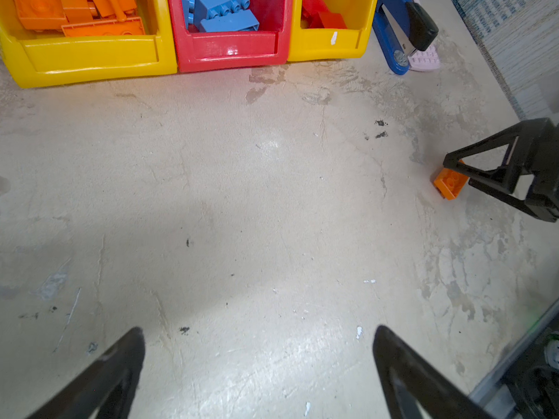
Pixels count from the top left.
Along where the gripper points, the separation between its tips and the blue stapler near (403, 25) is 0.349 metres.
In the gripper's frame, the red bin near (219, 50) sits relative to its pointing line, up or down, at 0.109 metres up.
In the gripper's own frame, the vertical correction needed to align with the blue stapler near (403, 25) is 0.150 metres up.
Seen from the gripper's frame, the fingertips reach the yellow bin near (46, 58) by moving 0.156 metres left, 0.099 metres up and 0.142 metres forward.
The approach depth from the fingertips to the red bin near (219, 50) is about 0.203 metres.
